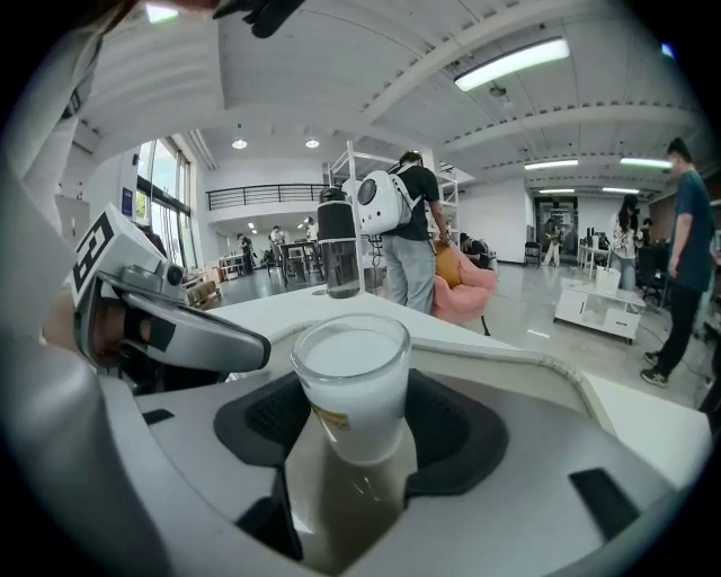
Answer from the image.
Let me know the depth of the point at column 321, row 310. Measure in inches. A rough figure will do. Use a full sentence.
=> Relative to the camera, the point at column 321, row 310 sits at a depth of 14 in.
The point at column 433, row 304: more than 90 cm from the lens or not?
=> yep
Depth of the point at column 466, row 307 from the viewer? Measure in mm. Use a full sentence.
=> In this image, the depth of the point at column 466, row 307 is roughly 1169 mm.
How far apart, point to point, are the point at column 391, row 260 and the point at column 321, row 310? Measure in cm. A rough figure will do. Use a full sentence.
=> The distance of the point at column 391, row 260 from the point at column 321, row 310 is about 101 cm.
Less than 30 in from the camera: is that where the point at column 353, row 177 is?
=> nope
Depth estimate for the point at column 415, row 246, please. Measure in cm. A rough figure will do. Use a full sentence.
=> The point at column 415, row 246 appears at a camera distance of 108 cm.
